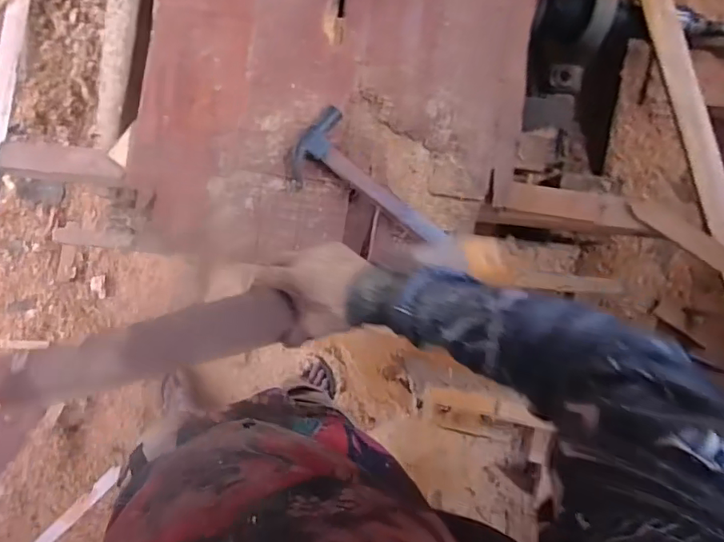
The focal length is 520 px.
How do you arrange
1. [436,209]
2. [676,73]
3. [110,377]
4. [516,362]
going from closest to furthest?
[516,362] → [110,377] → [436,209] → [676,73]

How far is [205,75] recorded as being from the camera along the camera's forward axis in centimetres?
81.2

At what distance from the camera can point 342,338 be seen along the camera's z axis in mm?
1290

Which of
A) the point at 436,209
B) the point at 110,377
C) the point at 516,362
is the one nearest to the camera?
the point at 516,362

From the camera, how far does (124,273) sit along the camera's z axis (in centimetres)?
132.2

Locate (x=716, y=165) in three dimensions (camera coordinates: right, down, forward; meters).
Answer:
(0.534, -0.157, 0.913)

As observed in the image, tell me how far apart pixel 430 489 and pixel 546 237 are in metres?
0.748

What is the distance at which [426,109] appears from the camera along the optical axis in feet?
2.813

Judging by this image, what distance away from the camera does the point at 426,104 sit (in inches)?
33.80

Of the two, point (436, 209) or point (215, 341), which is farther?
point (436, 209)

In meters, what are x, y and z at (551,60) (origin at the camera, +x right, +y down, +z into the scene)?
(0.337, -0.383, 1.060)

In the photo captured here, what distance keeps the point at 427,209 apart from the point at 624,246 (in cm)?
48.4

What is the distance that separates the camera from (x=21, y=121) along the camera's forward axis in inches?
51.86

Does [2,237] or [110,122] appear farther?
[2,237]

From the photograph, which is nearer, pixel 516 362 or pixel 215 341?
pixel 516 362

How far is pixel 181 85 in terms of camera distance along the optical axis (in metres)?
0.808

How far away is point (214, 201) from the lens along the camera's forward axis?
2.629ft

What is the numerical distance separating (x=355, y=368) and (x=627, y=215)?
673 millimetres

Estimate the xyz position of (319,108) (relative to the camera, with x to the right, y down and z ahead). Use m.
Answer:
(-0.075, -0.258, 0.853)

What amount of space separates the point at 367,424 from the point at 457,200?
0.722 metres

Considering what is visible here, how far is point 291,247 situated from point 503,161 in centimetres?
35.7

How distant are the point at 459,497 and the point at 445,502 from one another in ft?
0.127

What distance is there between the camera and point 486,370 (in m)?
0.450
